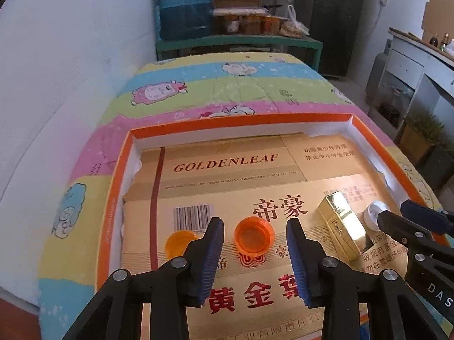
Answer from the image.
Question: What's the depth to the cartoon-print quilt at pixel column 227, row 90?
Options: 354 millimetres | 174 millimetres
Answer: 354 millimetres

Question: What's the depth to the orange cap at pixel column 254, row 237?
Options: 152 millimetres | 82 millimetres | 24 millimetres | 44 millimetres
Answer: 152 millimetres

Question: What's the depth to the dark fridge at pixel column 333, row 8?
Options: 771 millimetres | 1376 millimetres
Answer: 1376 millimetres

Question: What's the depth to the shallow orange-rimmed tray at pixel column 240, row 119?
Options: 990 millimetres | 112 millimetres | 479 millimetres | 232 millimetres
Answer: 232 millimetres

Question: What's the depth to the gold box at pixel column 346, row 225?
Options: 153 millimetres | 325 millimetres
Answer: 153 millimetres

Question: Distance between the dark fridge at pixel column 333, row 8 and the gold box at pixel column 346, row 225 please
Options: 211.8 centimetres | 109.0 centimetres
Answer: 211.8 centimetres

